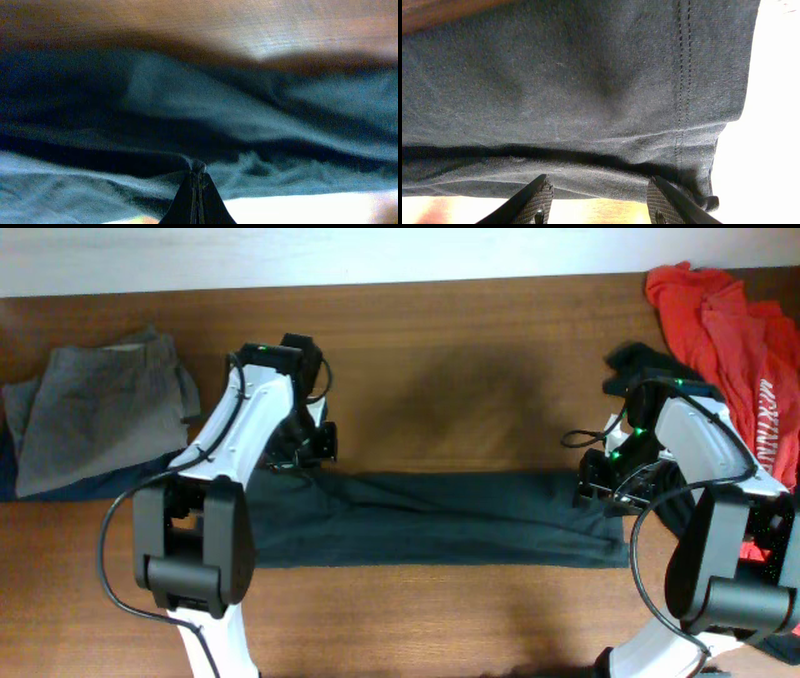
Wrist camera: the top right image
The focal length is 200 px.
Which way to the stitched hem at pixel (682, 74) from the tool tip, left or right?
right
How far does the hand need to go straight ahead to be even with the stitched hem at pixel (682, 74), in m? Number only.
0.02
